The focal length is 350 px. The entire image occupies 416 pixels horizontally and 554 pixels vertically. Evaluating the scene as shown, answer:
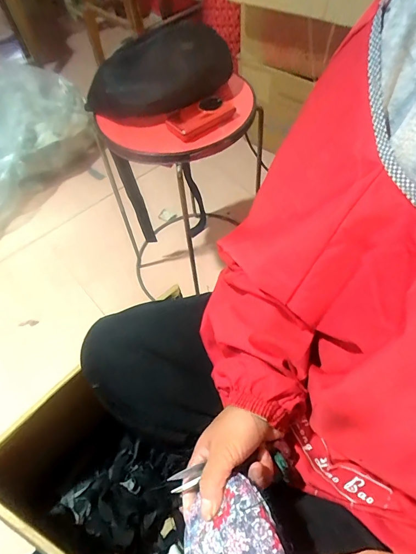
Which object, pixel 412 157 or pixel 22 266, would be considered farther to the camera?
pixel 22 266

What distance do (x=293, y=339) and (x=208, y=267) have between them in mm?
717

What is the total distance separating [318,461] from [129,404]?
0.253 m

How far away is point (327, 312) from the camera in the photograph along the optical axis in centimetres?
34.6

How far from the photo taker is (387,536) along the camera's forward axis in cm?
32.7

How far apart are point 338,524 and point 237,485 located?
0.114 metres

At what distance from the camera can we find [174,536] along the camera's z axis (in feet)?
2.236

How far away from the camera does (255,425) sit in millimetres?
336

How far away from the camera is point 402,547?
0.319 m

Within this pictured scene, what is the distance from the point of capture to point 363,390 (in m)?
0.289

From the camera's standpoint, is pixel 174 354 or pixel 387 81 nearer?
pixel 387 81

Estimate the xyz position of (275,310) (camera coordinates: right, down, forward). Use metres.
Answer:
(0.075, 0.037, 0.397)

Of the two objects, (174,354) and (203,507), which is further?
(174,354)

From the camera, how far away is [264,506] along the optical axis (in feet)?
0.991

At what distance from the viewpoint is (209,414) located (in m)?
0.496

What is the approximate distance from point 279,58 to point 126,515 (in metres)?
1.226

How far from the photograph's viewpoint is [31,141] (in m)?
1.169

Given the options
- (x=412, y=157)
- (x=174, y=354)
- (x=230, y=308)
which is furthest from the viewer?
(x=174, y=354)

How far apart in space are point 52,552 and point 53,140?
116.1cm

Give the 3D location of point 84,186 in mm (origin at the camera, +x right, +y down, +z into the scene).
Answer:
(-431, -316, 1240)

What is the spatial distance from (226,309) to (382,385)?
0.622 feet

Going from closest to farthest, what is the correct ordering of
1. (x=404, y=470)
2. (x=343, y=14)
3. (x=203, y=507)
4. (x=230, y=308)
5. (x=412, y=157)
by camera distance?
(x=412, y=157) → (x=404, y=470) → (x=203, y=507) → (x=230, y=308) → (x=343, y=14)

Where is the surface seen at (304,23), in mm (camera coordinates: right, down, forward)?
(289, -756, 1056)
